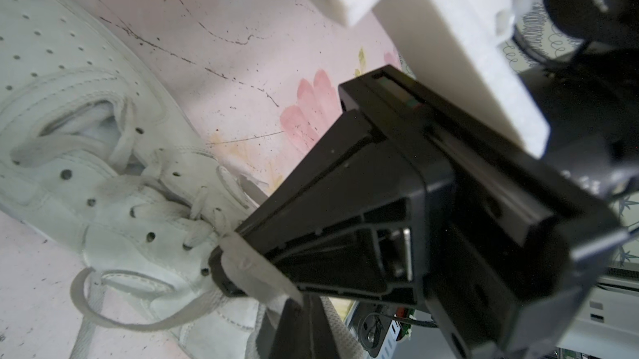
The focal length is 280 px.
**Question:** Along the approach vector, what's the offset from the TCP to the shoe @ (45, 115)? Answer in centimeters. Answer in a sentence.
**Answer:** The fingertips would draw even with the shoe @ (45, 115) after a forward move of 3.8 centimeters.

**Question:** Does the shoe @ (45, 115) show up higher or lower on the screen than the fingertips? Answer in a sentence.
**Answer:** In the image, the shoe @ (45, 115) appears higher than the fingertips.

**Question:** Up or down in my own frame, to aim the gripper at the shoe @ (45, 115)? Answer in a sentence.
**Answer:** To aim directly at the shoe @ (45, 115), the end effector must shift, in its own frame, up.

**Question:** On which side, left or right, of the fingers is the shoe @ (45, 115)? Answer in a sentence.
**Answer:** In the photo, the shoe @ (45, 115) is found to the left of the gripper.

